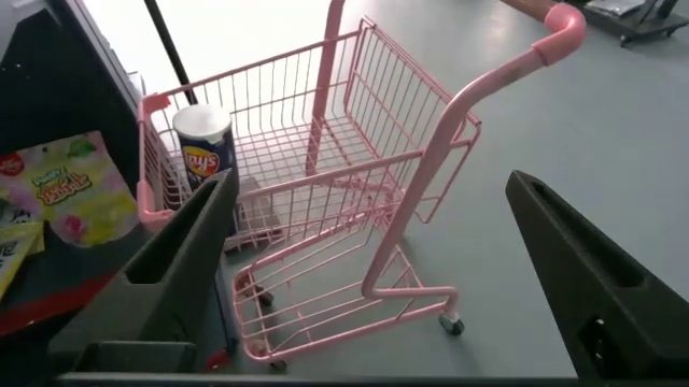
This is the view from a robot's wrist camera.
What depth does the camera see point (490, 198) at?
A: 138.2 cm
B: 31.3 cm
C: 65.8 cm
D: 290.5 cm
A
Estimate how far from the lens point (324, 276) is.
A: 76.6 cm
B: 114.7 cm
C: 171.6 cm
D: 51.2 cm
B
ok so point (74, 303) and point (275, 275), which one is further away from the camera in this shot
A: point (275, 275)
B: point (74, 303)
A
